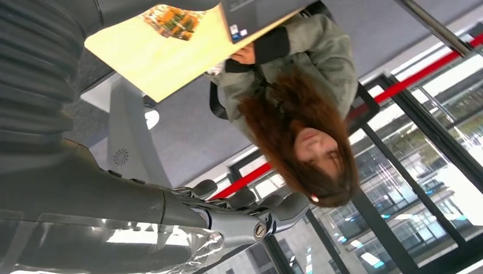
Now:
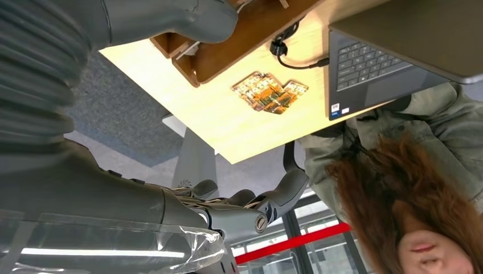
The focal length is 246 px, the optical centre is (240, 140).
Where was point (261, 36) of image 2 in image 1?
out of view
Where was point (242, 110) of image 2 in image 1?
[151, 38]
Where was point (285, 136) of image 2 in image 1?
[199, 67]
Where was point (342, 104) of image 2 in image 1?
[239, 26]
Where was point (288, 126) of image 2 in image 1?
[198, 54]
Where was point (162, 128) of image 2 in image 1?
[82, 107]
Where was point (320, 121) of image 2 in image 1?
[225, 46]
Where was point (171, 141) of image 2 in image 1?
[97, 119]
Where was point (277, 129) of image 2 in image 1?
[189, 58]
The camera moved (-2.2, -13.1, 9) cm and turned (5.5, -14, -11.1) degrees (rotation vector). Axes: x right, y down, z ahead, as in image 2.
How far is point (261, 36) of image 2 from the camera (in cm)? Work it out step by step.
Same point in image 1: out of view, so can't triangulate
Estimated depth ≈ 19.5 cm
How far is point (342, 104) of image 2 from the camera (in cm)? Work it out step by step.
Same point in image 1: (239, 26)
Lens distortion: small
With the camera's turn undone = (239, 26) rotated by (-5.5, 14, 11.1) degrees = (319, 57)
Disparity in y = 57 - 104 = -47 px
Pixels from centre = 57 - 140 = -83 px
Depth = (focal length × move down - pixels from centre × move ahead) / disparity = (246 × (-13.1) - (-83) × 9) / (-47) = (-3222.6 - (-747)) / (-47) = -2475.6 / (-47) = 52.7 cm
